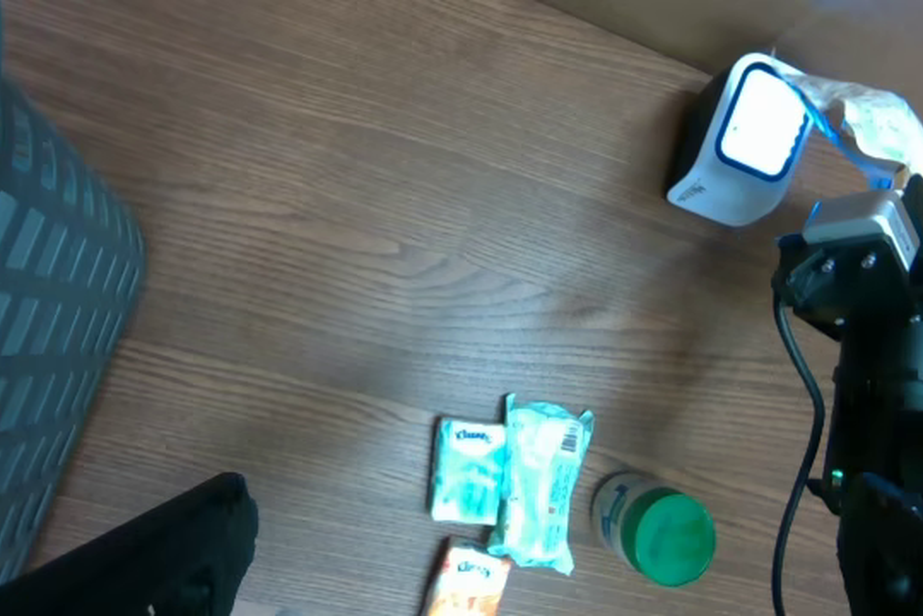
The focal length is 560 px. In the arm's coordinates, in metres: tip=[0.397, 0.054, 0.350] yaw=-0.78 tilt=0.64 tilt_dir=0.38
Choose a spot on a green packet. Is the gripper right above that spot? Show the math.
Green packet: pixel (549, 435)
Where the gripper would land: (391, 404)
Gap right in the image: about 0.122 m
Gap up in the image: about -0.024 m
Image right, in the arm's axes = (cos(yaw), sin(yaw)) = (cos(-0.78), sin(-0.78)) = (0.711, -0.703)
Image up, in the arm's axes = (-sin(yaw), cos(yaw)) = (0.703, 0.711)
Move = gap right * image right + gap up * image up = 0.122 * (0.711, -0.703) + (-0.024) * (0.703, 0.711) = (0.070, -0.103) m
New position = tip + move = (0.397, 0.054) + (0.070, -0.103) = (0.467, -0.049) m
Length of the move = sqrt(0.070^2 + (-0.103)^2) = 0.125 m
Lined up (within 0.02 m)? 0.125 >= 0.02, so no
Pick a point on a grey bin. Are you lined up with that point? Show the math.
Grey bin: pixel (60, 247)
Where the gripper would land: (391, 404)
Gap right in the image: about -0.166 m
Gap up in the image: about 0.080 m
Image right, in the arm's axes = (cos(yaw), sin(yaw)) = (cos(-0.78), sin(-0.78)) = (0.711, -0.703)
Image up, in the arm's axes = (-sin(yaw), cos(yaw)) = (0.703, 0.711)
Move = gap right * image right + gap up * image up = -0.166 * (0.711, -0.703) + 0.080 * (0.703, 0.711) = (-0.062, 0.174) m
New position = tip + move = (0.397, 0.054) + (-0.062, 0.174) = (0.335, 0.228) m
Length of the move = sqrt((-0.062)^2 + 0.174^2) = 0.185 m
Lined up (within 0.02 m)? 0.185 >= 0.02, so no
